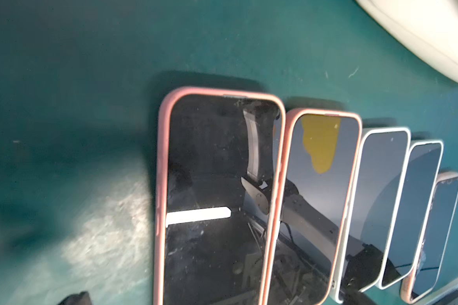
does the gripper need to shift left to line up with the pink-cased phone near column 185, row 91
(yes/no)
Yes

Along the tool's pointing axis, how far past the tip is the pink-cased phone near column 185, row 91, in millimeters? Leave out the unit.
59

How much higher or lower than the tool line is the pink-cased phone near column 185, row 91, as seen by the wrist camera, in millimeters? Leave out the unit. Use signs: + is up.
+54

